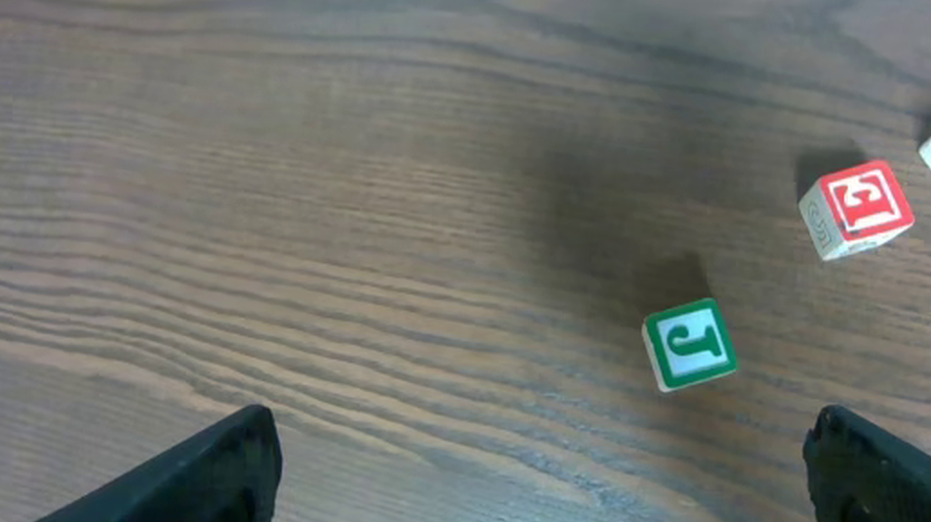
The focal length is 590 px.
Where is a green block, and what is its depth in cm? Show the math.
Position in the image: (684, 331)
Edges: (649, 356), (727, 333)
Apparent size = sqrt((727 - 649)**2 + (356 - 333)**2) = 81 px
Real size ~ 3.2 cm
Depth = focal length * real size / apparent size = 590 * 3.2 / 81 = 23.3 cm
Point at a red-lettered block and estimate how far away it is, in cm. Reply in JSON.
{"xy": [855, 208], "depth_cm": 24.0}
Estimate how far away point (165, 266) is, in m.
0.309
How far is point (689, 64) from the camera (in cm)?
30.3
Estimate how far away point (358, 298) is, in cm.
28.9
